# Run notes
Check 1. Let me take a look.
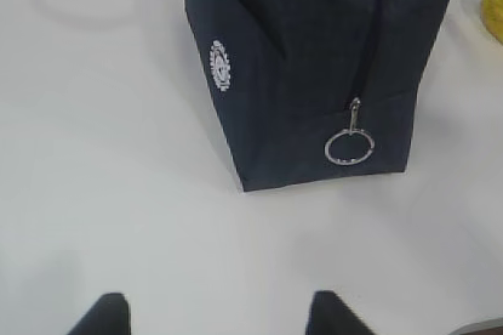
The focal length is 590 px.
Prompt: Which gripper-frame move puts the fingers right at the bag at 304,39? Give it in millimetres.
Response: In the tool frame, the bag at 304,39 is offset from the fingertips by 48 mm right, 27 mm up and 224 mm forward.

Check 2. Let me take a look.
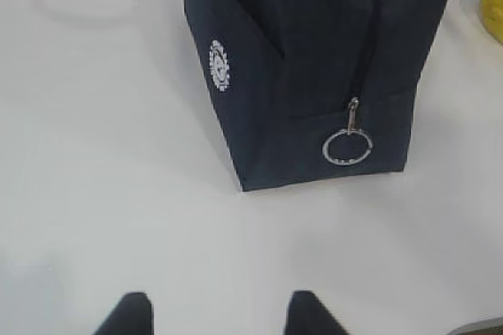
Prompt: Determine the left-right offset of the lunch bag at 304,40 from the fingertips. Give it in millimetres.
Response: The lateral shift required before the jaws line up with the lunch bag at 304,40 is 48 mm right.

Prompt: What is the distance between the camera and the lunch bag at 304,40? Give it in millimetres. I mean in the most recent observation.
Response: As far as I can tell, the lunch bag at 304,40 is 320 mm from the camera.

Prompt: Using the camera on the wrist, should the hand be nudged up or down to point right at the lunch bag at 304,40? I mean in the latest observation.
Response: To face the lunch bag at 304,40 head-on, the arm should shift in its camera frame up.

